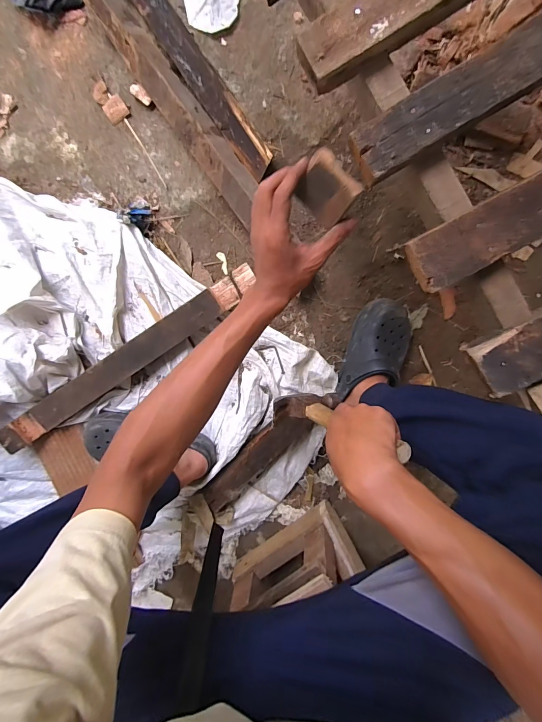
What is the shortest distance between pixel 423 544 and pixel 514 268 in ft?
2.04

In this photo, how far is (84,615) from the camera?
0.25 metres

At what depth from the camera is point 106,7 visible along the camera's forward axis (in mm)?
586

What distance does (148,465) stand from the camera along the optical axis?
1.189ft

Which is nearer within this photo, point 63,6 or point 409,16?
point 409,16

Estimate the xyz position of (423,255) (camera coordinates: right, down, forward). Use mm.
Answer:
(172, -121, 373)

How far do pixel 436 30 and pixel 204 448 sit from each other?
0.95 meters

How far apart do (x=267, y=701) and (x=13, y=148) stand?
1.05 metres

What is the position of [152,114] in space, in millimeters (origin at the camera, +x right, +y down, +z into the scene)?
(-246, -515, 679)

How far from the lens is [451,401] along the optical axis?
48.5cm

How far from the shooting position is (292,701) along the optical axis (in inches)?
15.37

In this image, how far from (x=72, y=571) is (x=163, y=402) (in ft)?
0.51

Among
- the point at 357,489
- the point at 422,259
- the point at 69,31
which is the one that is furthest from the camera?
the point at 69,31

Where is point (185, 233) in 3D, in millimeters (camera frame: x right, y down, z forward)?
(-184, -278, 722)

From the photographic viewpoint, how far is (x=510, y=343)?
1.252ft

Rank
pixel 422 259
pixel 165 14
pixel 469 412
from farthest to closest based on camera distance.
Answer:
pixel 165 14, pixel 469 412, pixel 422 259

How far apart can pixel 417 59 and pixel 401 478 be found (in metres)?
0.77

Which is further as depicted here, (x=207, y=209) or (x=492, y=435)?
(x=207, y=209)

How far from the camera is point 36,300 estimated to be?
0.66 metres

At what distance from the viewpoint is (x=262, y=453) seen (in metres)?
0.74

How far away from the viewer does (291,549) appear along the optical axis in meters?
0.77

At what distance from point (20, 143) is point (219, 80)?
464 mm

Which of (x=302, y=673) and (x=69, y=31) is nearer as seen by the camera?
(x=302, y=673)
